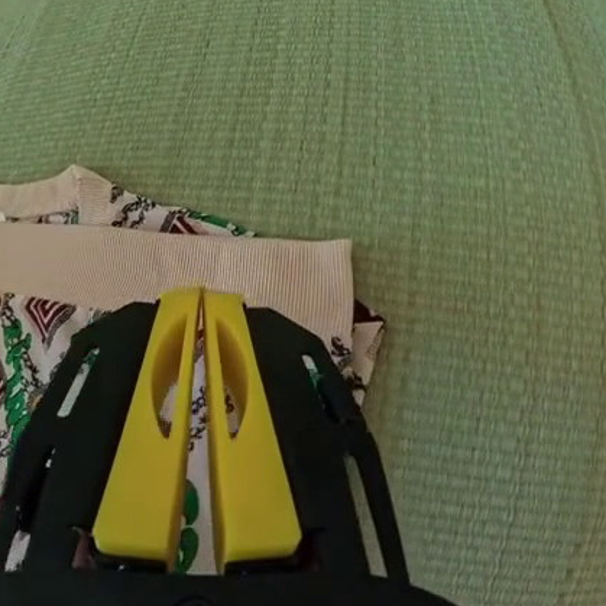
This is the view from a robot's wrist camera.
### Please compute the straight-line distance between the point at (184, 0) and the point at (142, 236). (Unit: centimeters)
31.1 cm.

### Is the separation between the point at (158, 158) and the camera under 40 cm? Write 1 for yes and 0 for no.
1

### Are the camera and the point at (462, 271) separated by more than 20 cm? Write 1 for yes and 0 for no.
1

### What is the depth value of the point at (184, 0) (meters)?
0.386 m.

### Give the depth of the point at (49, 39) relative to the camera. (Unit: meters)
0.398 m.

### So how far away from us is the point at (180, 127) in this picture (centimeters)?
34.8 cm.

